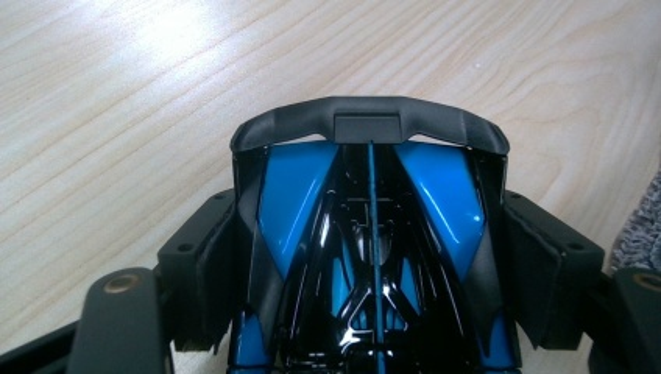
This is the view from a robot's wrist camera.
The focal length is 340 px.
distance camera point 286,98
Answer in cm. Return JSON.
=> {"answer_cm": 13.2}
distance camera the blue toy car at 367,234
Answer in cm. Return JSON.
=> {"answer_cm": 7.4}
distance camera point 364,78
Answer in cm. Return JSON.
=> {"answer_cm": 13.7}
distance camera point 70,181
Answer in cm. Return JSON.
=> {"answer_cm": 11.6}
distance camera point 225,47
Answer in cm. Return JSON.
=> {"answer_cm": 14.4}
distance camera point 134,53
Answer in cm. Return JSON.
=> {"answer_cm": 14.3}
